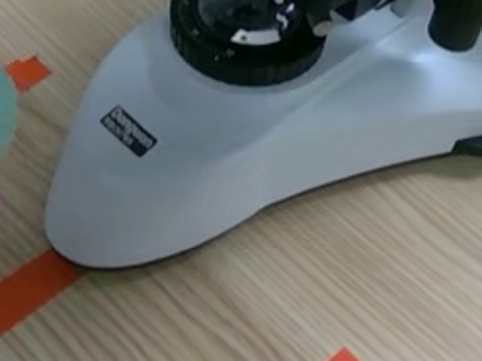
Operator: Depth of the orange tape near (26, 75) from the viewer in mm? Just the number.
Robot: 376
